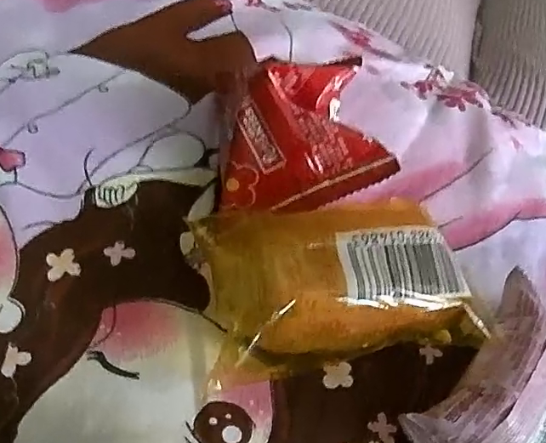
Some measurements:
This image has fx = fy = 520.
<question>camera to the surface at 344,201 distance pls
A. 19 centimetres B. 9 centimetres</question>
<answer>A</answer>
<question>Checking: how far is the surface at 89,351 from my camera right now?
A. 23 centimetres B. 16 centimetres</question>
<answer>B</answer>
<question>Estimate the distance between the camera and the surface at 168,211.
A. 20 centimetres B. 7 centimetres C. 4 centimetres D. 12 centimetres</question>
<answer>A</answer>
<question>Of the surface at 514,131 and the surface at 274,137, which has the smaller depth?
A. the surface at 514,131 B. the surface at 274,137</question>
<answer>B</answer>
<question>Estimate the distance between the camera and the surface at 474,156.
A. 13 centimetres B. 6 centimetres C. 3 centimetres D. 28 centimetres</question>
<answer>D</answer>
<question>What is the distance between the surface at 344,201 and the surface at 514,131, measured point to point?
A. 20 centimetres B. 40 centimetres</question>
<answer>A</answer>
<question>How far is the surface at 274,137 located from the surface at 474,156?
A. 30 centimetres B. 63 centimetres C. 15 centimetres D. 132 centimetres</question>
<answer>C</answer>
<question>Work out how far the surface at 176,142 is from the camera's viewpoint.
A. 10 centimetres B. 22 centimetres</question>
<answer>B</answer>
